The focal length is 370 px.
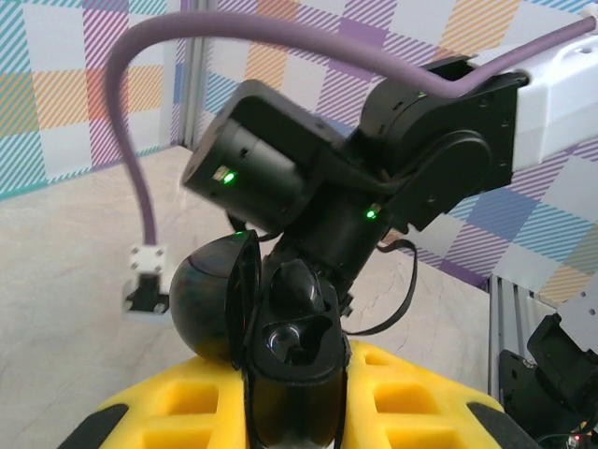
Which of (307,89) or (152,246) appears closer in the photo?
(152,246)

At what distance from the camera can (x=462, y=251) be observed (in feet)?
2.353

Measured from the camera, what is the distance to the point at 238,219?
0.224m

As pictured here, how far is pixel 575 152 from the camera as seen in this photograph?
1.894 feet

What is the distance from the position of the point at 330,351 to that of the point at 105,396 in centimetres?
35.1

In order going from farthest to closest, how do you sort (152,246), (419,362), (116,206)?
(116,206) > (419,362) > (152,246)

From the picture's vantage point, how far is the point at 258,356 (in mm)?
72

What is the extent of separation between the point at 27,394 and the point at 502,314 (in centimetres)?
64.9

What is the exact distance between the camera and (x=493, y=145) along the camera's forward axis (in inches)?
7.30

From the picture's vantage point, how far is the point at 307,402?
0.067 metres

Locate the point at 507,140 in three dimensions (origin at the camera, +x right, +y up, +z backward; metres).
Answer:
(0.109, 0.043, -0.184)

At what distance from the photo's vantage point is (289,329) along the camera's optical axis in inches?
3.22

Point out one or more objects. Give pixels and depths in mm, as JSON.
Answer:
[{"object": "charging case", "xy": [290, 365], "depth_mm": 71}]

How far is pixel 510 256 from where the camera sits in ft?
2.236

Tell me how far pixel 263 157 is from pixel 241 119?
0.022 metres

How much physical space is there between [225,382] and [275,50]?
765 mm

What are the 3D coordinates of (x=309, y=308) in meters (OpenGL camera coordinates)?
(0.004, -0.019, -0.086)

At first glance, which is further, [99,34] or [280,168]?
[99,34]
